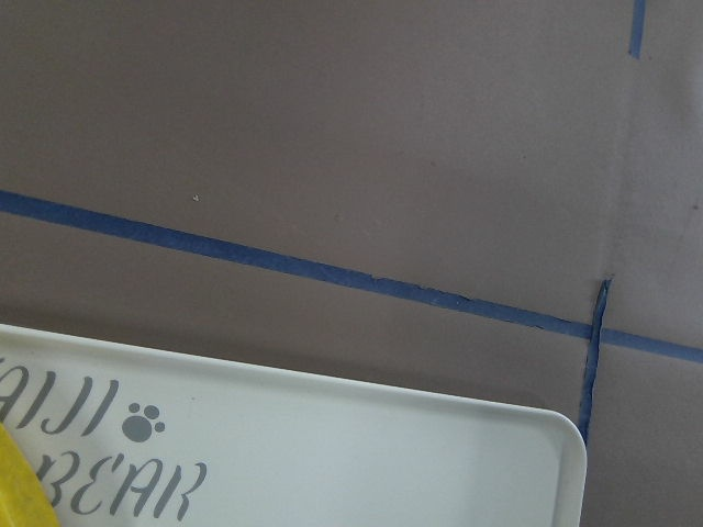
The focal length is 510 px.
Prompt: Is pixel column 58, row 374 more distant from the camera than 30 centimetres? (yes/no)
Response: no

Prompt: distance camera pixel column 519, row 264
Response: 33.3 centimetres

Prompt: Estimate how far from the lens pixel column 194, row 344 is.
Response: 26.8 centimetres

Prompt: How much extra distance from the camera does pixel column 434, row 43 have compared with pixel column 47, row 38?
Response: 6.8 centimetres

